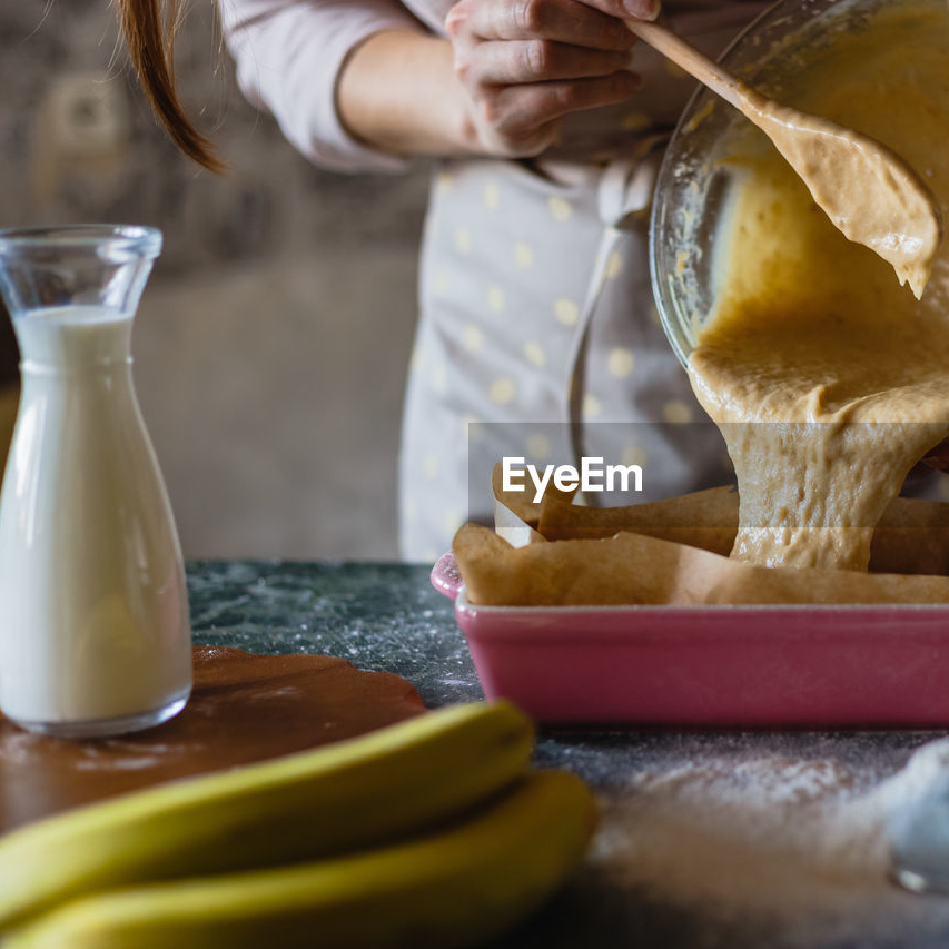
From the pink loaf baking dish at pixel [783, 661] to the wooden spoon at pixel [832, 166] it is 221 mm.
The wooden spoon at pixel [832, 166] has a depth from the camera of 831 mm.
